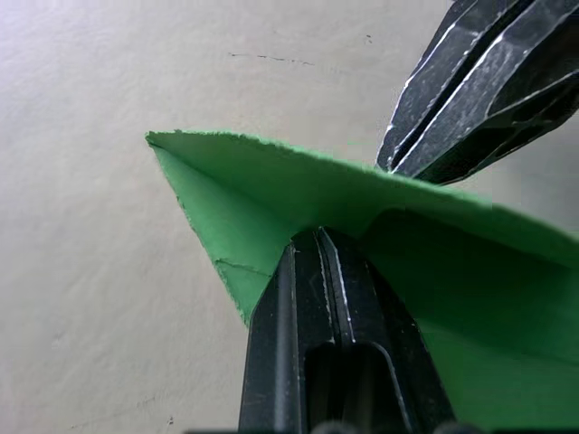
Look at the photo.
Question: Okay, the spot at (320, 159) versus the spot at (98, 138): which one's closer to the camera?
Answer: The spot at (320, 159)

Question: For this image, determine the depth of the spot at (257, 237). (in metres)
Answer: Approximately 0.100 metres

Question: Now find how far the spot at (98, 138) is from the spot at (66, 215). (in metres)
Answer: Approximately 0.028 metres

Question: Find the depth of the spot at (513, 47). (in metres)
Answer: Approximately 0.070 metres

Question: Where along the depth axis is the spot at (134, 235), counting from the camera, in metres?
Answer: Approximately 0.101 metres

